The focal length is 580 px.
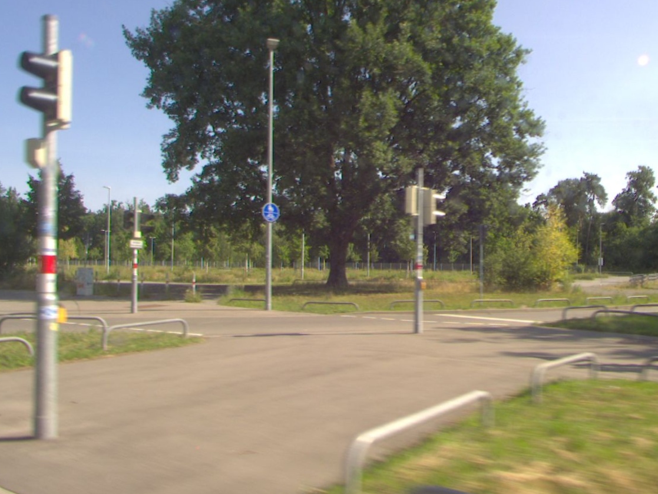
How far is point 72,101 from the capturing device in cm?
515

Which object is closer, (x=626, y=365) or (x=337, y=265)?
(x=626, y=365)

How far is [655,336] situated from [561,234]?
720 inches

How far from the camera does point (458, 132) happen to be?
26663mm

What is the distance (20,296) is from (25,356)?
56.0ft

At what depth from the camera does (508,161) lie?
29155 millimetres

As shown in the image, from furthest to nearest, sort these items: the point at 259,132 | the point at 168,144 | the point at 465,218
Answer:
the point at 168,144, the point at 465,218, the point at 259,132

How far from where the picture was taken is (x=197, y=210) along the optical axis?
3733 cm

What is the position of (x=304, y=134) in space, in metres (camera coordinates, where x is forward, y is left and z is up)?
(24.45, 0.95, 4.50)

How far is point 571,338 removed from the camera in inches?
469

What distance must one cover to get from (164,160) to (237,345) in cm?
2416

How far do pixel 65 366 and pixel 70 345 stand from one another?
1.38m

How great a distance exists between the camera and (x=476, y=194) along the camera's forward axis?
93.2 ft

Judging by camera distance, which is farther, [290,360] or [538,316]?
[538,316]

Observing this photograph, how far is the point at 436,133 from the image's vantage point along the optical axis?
27372 millimetres

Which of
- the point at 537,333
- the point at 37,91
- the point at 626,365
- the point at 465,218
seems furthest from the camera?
the point at 465,218

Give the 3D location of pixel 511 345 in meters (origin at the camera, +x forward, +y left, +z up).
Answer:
(10.60, -3.46, -1.80)

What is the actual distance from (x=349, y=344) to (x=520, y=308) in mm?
11899

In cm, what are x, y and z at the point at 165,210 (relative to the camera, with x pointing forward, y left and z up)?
(3521, 933, 199)

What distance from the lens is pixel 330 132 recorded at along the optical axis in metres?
28.4

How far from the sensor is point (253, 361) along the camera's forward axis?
8.94 m

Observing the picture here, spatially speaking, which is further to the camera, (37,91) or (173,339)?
(173,339)

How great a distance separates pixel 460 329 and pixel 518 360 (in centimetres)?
455
